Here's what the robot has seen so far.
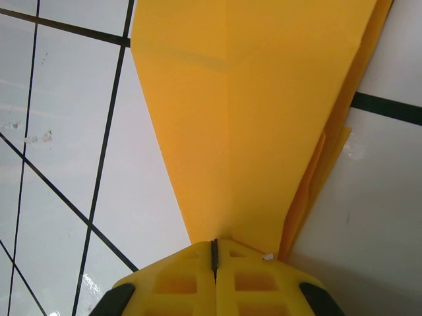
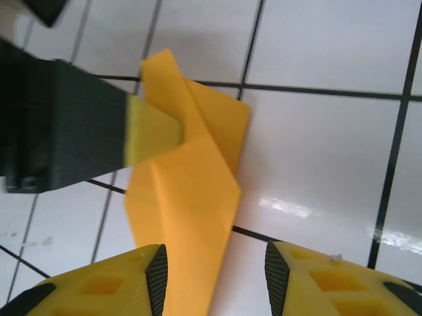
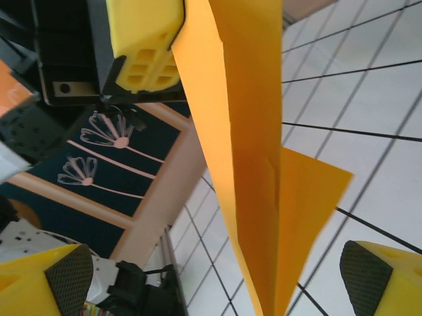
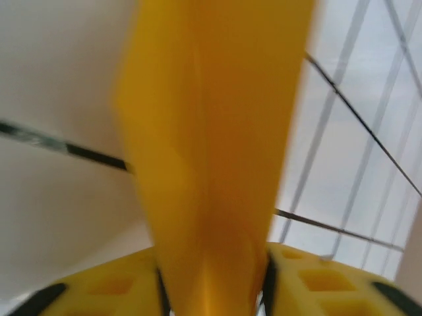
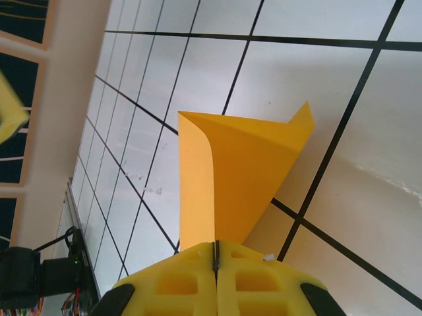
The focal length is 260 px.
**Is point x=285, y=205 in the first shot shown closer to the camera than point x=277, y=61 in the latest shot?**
yes

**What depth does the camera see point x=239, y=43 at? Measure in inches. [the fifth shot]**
8.3 in

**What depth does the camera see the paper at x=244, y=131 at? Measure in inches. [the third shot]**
3.8 in

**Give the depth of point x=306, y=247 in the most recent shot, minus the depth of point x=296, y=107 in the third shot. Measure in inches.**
-13.8 in

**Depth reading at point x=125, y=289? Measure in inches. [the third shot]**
18.4 in

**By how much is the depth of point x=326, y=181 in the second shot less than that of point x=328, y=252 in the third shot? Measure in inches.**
5.2 in

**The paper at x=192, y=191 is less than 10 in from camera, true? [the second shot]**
yes

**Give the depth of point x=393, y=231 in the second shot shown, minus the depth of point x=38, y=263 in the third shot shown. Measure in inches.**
2.6 in

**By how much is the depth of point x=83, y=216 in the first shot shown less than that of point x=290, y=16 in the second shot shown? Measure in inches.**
1.2 in

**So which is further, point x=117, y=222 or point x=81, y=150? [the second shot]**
point x=117, y=222

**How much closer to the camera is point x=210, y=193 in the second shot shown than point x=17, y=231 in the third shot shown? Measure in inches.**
9.4 in

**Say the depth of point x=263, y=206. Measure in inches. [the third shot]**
4.1 in

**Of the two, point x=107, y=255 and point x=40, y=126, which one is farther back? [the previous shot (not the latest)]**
point x=107, y=255

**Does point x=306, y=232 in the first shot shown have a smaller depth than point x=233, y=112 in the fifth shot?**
yes

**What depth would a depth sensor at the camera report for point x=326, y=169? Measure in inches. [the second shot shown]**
6.2 in

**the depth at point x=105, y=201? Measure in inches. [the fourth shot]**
3.9 in

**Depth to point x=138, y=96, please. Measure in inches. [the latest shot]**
14.8 in

